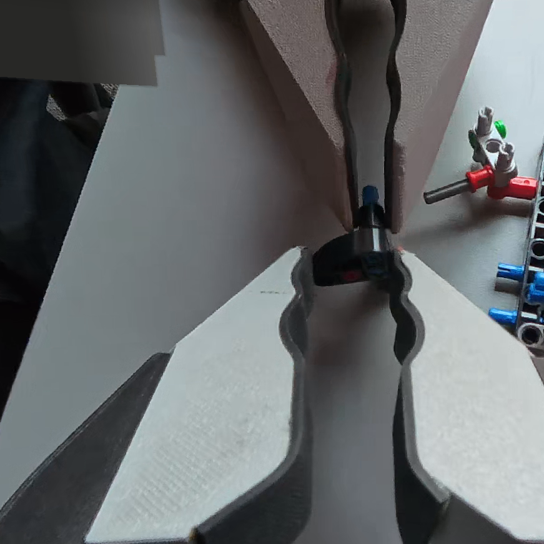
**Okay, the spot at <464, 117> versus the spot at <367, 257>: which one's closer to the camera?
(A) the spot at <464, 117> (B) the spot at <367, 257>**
B

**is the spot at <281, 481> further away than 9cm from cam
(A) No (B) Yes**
A

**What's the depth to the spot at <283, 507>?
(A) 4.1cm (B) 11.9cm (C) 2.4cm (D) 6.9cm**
D

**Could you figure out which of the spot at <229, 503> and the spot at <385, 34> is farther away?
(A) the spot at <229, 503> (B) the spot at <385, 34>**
B

